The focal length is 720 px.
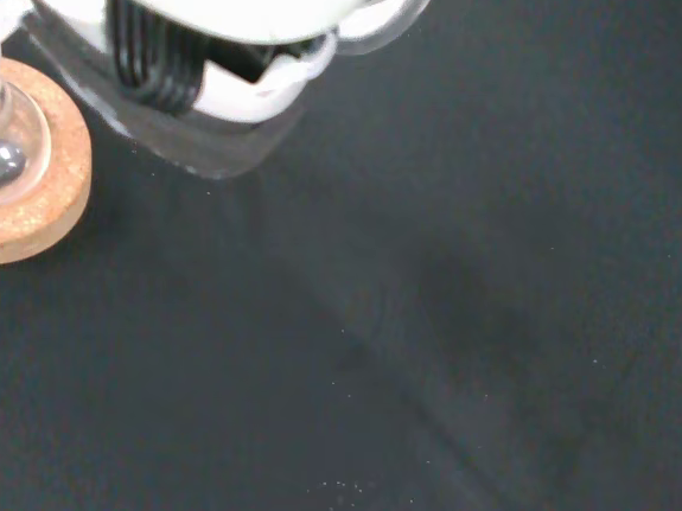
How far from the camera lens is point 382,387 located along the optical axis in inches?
13.11

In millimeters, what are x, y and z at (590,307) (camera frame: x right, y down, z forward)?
(132, 28, 384)

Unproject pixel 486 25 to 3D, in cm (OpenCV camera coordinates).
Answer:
(8.2, -13.0, 41.2)

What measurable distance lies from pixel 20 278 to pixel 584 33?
338 mm

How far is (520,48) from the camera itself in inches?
16.37

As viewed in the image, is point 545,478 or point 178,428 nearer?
point 178,428

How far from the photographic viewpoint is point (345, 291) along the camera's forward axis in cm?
34.0

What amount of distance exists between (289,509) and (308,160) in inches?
6.31

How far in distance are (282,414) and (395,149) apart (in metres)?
0.145

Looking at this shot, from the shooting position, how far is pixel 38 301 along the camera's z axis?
0.295 m

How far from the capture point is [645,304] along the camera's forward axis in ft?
1.300

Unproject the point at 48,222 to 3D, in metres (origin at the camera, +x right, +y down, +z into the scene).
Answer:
(-0.111, -0.013, 0.277)

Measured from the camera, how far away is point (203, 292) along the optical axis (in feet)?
1.042

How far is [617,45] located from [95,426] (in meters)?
0.362

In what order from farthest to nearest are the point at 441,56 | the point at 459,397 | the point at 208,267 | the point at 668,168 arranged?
1. the point at 668,168
2. the point at 441,56
3. the point at 459,397
4. the point at 208,267

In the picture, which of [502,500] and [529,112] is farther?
[529,112]

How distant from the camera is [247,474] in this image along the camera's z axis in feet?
0.994

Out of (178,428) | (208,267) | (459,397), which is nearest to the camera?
(178,428)

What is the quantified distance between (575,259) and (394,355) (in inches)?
4.77

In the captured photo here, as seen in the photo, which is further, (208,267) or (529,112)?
(529,112)

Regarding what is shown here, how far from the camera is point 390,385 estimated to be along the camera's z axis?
1.098ft

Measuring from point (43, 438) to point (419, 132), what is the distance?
8.93 inches

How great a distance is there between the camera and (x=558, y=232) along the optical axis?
0.390 m
